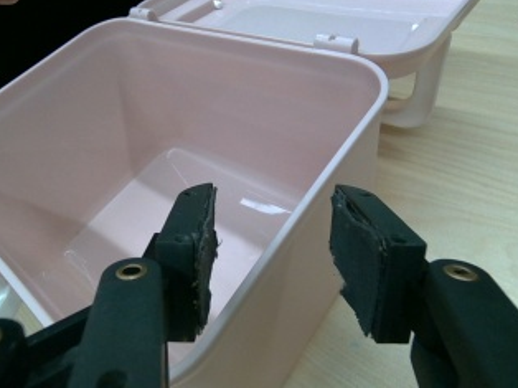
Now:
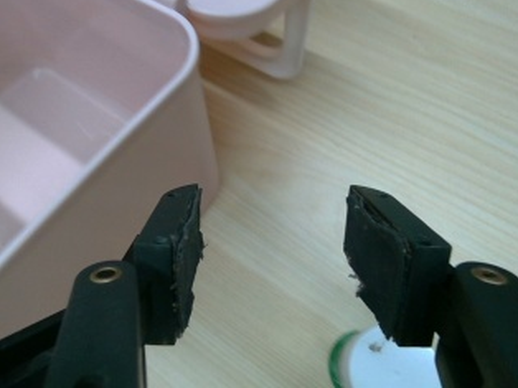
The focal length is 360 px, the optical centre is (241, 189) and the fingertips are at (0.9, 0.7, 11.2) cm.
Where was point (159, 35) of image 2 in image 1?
[332, 84]
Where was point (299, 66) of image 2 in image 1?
[430, 114]
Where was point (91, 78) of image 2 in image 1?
[224, 149]
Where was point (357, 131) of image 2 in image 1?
[502, 169]
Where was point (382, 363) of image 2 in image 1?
out of view
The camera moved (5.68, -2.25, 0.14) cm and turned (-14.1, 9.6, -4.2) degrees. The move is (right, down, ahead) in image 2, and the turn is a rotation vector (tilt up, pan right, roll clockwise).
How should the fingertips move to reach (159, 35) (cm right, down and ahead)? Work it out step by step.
Same point in image 1: (332, 84)
Lens distortion: small
Without the rotation = (332, 84) rotated by (14.1, -9.6, 4.2) degrees = (287, -11)
Shift in x = 287 − 159 = 128 px
Pixels from centre = 287 − 241 = 46 px
Depth = (focal length × move right − pixels from centre × move ahead) / shift = (360 × 5.68 − 46 × 0.14) / 128 = (2044.8 − 6.44) / 128 = 2038.36 / 128 = 15.9 cm
Right of the camera = (x − centre x) × depth / focal length = (159 − 241) × 15.9 / 360 = -3.6 cm
Down from the camera = (y − centre y) × depth / focal length = (35 − 189) × 15.9 / 360 = -6.8 cm
From the fingertips = (right, down, depth) − fingertips = (-3.6, -6.8, 15.9) − (0.9, 0.7, 11.2) = (-4.5, -7.5, 4.7) cm
Between the fingers? no
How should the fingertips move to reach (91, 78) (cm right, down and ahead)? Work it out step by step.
Same point in image 1: (224, 149)
Lens distortion: small
Without the rotation = (224, 149) rotated by (14.1, -9.6, 4.2) degrees = (166, 49)
Shift in x = 166 − 91 = 75 px
Pixels from centre = 166 − 241 = -75 px
Depth = (focal length × move right − pixels from centre × move ahead) / shift = (360 × 5.68 − (-75) × 0.14) / 75 = (2044.8 − (-10.5)) / 75 = 2055.3 / 75 = 27.4 cm
Right of the camera ≈ -11.5 cm
Down from the camera ≈ -8.5 cm
From the fingertips = (right, down, depth) − fingertips = (-11.5, -8.5, 27.4) − (0.9, 0.7, 11.2) = (-12.4, -9.2, 16.2) cm
Between the fingers? no
